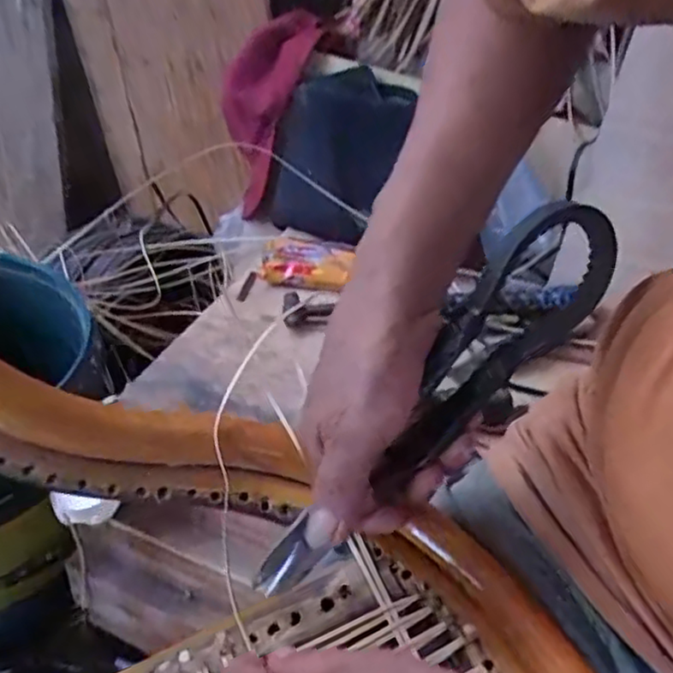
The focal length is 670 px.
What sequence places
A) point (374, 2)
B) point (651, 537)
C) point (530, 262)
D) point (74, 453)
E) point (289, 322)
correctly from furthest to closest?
point (374, 2)
point (530, 262)
point (289, 322)
point (74, 453)
point (651, 537)

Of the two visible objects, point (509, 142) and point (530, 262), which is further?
point (530, 262)

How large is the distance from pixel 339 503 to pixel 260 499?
0.241 feet

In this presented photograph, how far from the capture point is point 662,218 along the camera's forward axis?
0.679 metres

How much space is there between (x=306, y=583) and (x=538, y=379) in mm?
382

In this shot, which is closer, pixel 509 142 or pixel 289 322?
pixel 509 142

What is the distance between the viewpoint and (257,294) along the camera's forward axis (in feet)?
2.299

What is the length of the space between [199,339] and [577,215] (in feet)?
1.314

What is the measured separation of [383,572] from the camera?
1.106 feet

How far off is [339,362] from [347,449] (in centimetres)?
3.7

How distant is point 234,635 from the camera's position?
32.4 centimetres

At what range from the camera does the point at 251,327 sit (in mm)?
644

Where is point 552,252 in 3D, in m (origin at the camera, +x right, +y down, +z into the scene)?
(0.238, -0.093, 0.733)

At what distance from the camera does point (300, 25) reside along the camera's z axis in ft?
2.789

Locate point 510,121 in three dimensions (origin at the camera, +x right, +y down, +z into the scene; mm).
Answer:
(88, -109, 337)

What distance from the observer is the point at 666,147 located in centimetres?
65.9

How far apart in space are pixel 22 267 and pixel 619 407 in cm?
59.6

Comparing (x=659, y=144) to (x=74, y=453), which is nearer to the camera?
(x=74, y=453)

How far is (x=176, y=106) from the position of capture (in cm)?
113.1

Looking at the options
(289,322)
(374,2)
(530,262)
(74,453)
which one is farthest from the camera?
(374,2)

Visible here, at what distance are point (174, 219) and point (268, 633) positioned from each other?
702 millimetres

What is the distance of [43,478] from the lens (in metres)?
0.310

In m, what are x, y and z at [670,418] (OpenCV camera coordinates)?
(0.144, 0.035, 0.287)
